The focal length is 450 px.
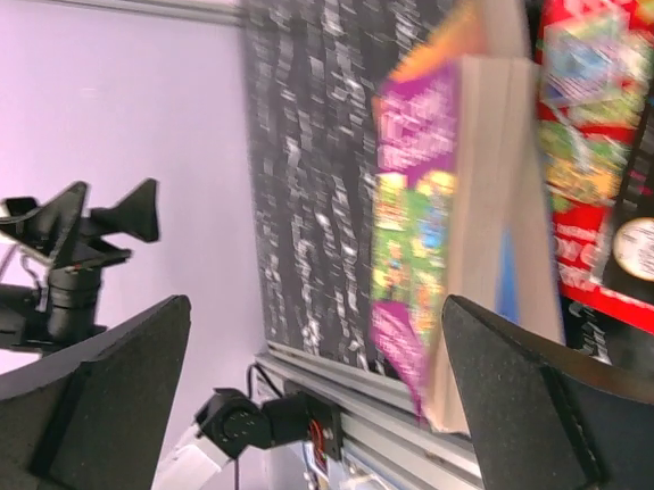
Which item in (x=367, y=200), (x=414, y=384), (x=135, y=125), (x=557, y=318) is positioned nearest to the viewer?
(x=557, y=318)

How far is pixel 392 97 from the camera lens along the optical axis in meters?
0.29

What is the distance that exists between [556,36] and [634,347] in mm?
159

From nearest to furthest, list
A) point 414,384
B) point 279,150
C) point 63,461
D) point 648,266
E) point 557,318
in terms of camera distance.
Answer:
1. point 63,461
2. point 648,266
3. point 557,318
4. point 414,384
5. point 279,150

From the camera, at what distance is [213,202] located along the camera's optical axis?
0.91 m

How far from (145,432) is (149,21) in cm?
97.1

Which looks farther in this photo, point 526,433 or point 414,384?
point 414,384

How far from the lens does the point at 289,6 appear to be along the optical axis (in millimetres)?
607

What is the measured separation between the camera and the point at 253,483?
895 mm

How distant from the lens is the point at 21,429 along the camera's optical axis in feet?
0.21

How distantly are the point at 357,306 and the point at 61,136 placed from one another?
665mm

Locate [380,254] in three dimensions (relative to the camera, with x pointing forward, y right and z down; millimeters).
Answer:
(334, 40, 7)

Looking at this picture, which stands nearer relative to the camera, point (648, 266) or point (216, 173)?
point (648, 266)

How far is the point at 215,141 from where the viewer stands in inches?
36.15

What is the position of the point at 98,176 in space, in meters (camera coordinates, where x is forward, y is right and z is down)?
(0.823, -0.428, -0.128)

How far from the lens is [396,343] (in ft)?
1.02

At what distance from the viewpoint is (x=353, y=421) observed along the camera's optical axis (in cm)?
51.2

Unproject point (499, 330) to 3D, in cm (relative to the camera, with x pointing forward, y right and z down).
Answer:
(10.5, 4.1, 2.0)

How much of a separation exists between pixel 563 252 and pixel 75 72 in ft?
2.95

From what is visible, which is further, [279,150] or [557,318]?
[279,150]

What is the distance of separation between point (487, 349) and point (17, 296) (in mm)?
526

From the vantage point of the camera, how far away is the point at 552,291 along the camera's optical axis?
0.748 feet

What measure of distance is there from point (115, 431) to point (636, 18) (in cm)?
24.4
